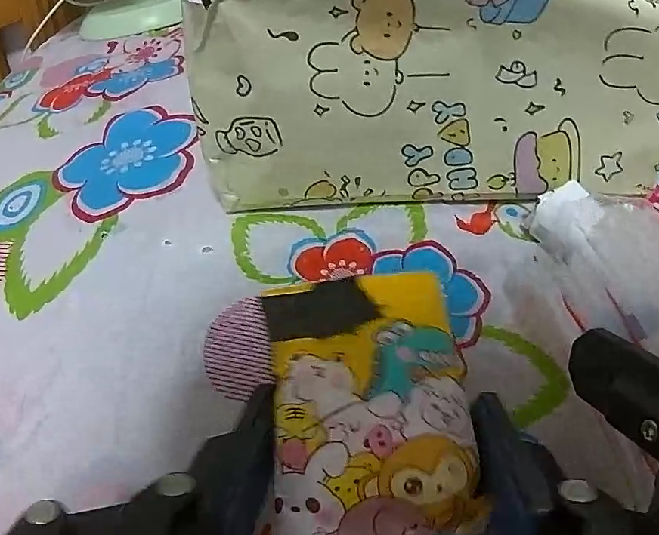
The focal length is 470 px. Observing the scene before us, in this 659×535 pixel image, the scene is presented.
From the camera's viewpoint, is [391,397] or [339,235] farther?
[339,235]

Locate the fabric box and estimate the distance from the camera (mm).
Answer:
[436,83], 142 mm

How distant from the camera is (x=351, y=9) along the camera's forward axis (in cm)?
12.1

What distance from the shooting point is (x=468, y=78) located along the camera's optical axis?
0.141 metres

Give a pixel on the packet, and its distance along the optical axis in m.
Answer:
(632, 294), 0.101 m

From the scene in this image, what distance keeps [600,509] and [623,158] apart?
0.157m

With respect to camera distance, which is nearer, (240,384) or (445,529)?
(445,529)

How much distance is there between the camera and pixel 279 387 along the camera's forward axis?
0.106 m

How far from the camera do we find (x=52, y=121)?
0.870 ft

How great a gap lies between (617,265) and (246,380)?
0.110 metres

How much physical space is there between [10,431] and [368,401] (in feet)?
0.392

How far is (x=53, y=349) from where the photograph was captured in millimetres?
143

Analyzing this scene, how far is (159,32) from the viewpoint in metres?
0.377

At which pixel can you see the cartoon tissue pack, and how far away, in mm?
[372, 422], 97 mm

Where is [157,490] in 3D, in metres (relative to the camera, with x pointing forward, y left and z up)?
(0.073, 0.032, -0.040)

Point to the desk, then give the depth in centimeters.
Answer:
(13, 392), 13.1 centimeters

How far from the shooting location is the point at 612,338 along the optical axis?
0.303 feet

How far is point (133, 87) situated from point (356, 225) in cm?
21.4

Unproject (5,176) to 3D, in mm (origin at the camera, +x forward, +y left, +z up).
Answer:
(223, 193, 54)

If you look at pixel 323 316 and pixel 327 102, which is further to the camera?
pixel 327 102

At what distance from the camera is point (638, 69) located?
0.133 meters
